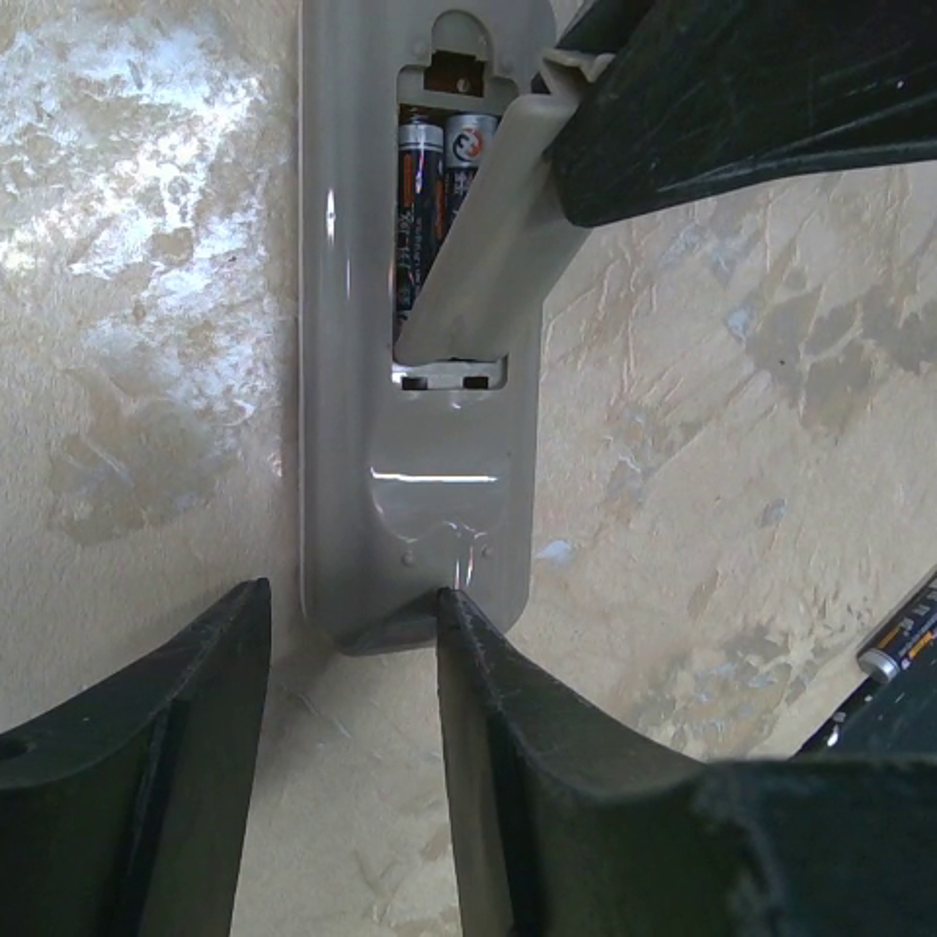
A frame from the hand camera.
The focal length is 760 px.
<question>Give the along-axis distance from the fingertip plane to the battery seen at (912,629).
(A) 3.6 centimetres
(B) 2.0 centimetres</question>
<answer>A</answer>
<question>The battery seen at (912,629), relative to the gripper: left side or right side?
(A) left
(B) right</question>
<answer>B</answer>
